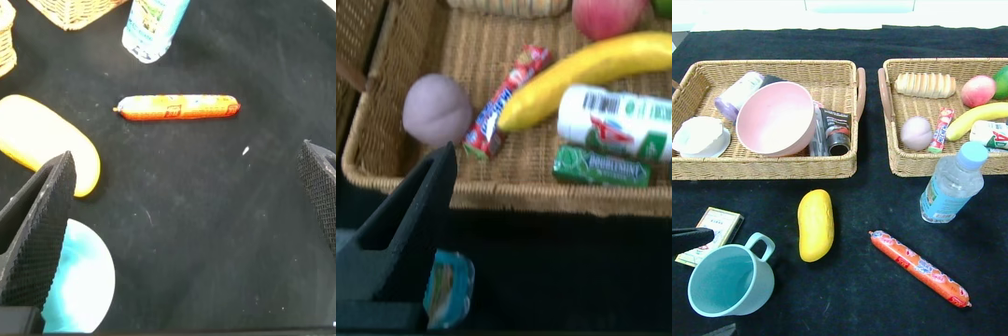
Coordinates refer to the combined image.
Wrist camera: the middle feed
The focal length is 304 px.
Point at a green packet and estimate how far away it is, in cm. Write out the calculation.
Location: (603, 165)
Edges: (554, 161), (649, 177)
Span in pixels = √((649 − 554)² + (177 − 161)²) = 96 px
True span ≈ 8.2 cm
Depth = focal length × true span / span in pixels = 304 × 8.2 / 96 = 26.0 cm
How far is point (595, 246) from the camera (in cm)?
26.2
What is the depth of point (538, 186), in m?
0.220
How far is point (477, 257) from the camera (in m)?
0.271
